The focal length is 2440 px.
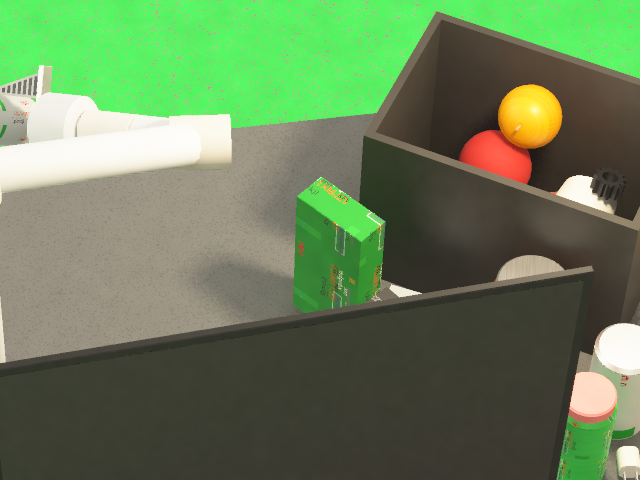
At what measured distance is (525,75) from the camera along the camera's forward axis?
8.647ft

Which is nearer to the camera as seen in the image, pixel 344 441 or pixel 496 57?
pixel 344 441

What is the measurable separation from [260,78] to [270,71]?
0.071 feet

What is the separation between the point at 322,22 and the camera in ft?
12.711

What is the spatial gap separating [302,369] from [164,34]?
1753 mm

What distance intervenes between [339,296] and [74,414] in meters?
0.501

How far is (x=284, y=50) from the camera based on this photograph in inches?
150.88

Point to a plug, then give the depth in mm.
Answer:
[628,462], 2504 mm

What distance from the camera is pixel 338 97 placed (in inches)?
148.49

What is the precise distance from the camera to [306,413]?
7.280 ft

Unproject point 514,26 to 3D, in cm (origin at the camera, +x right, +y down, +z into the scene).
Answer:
(30.9, -33.9, 388.1)

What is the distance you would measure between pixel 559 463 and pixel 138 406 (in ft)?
1.724

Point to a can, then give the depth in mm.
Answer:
(622, 373), 2458 mm

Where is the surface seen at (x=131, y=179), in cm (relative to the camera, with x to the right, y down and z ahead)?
(-21.3, -6.8, 276.1)

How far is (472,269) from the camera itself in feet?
8.531

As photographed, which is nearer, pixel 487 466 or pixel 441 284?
pixel 487 466

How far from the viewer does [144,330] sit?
2.624 metres

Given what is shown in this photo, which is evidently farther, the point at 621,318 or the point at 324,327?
the point at 621,318

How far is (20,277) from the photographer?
2.665m
